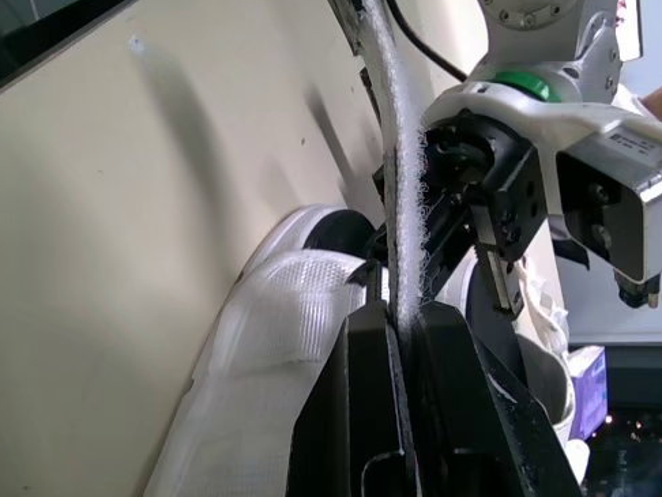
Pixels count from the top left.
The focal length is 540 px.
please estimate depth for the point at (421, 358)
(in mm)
74 millimetres
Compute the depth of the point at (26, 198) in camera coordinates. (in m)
0.115 metres
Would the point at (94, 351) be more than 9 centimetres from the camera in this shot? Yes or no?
yes
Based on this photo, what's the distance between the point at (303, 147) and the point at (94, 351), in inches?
4.4 inches
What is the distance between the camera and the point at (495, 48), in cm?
23.2 centimetres
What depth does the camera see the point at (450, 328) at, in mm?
76 millimetres
